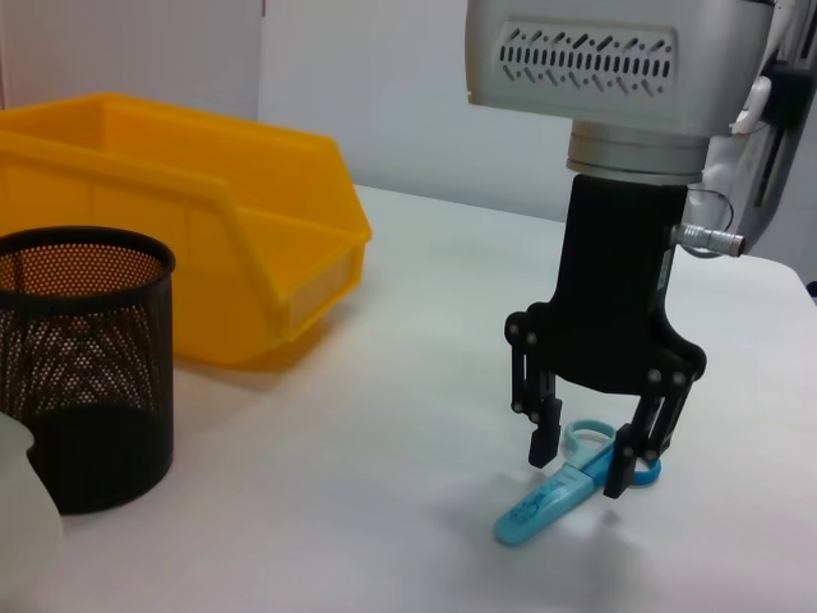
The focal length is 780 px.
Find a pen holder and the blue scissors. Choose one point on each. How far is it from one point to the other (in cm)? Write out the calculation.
Pen holder: at (86, 331), depth ≈ 30.8 cm
Blue scissors: at (580, 478), depth ≈ 38.9 cm
Offset in the image plane ≈ 22.6 cm
Depth offset = 38.9 - 30.8 = 8.1 cm
Straight-line distance = sqrt(offset in the image plane^2 + depth offset^2) = sqrt(22.6^2 + 8.1^2) = 24.0 cm
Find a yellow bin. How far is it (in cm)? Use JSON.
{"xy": [253, 204], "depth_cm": 54.8}
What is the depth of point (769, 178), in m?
1.91
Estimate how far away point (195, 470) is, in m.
0.38
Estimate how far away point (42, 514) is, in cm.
26.5
